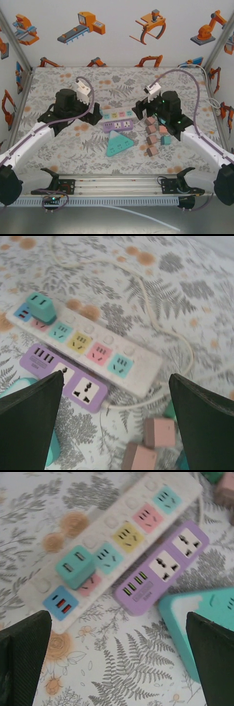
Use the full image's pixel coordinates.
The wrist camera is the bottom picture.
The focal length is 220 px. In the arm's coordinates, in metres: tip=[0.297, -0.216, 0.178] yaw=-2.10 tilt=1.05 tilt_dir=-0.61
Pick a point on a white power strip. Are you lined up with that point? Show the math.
White power strip: at (129, 505)
Going straight down, the gripper lands at: (101, 621)
Error right in the picture ≈ 0.033 m
Error up in the picture ≈ 0.161 m
Picture right, in the arm's axes = (cos(yaw), sin(yaw)) = (cos(-2.10), sin(-2.10)) = (-0.505, -0.863)
Picture up, in the arm's axes = (-sin(yaw), cos(yaw)) = (0.863, -0.505)
Move = error right × picture right + error up × picture up = 0.033 × (-0.505, -0.863) + 0.161 × (0.863, -0.505) = (0.122, -0.110) m
New position = tip + move = (0.297, -0.216) + (0.122, -0.110) = (0.419, -0.326) m
Length of the move = √(0.122² + (-0.110)²) = 0.164 m
Lined up (within 0.02 m)? 0.164 ≥ 0.02, so no
